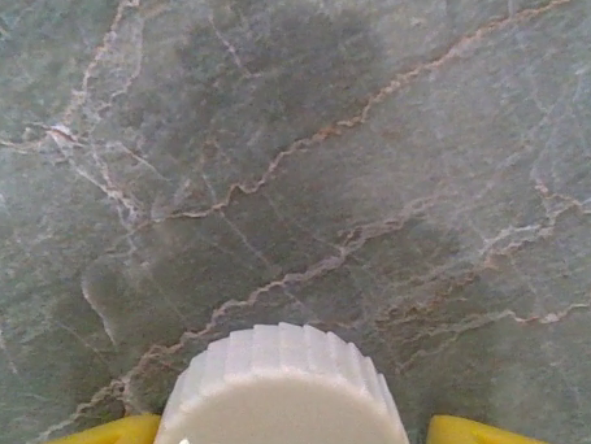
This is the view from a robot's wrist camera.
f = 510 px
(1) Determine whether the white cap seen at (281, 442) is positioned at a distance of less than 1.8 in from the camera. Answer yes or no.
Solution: No
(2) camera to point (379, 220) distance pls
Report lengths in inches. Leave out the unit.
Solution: 3.2
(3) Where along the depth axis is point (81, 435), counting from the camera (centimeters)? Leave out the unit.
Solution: 7.8
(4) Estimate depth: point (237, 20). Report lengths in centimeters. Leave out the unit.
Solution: 7.4
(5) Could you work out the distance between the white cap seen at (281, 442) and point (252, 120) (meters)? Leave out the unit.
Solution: 0.048
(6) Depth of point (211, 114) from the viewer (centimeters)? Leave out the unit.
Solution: 7.7
